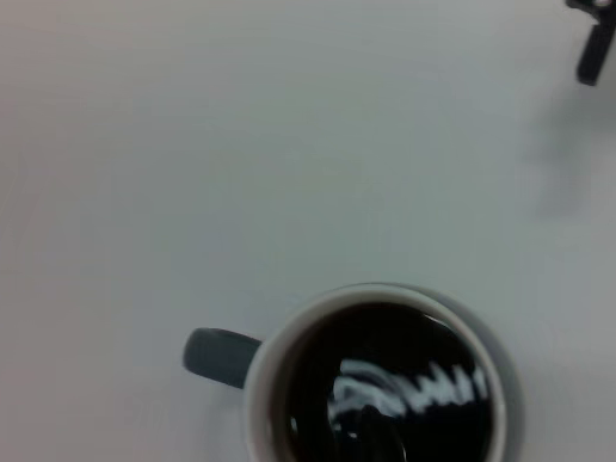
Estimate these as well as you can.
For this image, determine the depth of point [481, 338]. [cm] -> 30.2 centimetres
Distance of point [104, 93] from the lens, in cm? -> 37.0 centimetres
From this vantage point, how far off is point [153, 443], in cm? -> 32.6 centimetres
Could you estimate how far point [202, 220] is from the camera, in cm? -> 34.2 centimetres
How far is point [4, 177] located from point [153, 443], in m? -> 0.159 metres
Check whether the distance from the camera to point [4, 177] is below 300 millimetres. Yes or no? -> no
